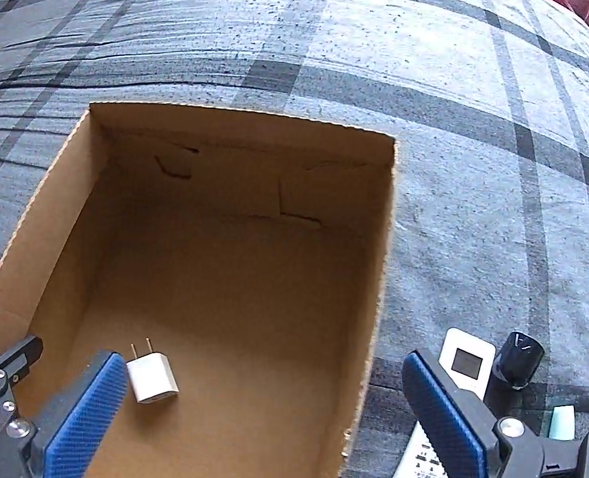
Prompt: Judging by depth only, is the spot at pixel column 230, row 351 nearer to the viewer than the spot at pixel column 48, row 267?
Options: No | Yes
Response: No

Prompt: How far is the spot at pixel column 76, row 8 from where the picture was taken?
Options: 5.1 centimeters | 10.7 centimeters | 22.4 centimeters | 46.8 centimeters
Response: 46.8 centimeters

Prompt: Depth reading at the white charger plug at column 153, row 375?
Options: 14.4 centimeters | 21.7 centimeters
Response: 21.7 centimeters

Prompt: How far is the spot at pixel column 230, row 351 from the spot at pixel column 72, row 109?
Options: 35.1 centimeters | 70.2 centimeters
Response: 35.1 centimeters

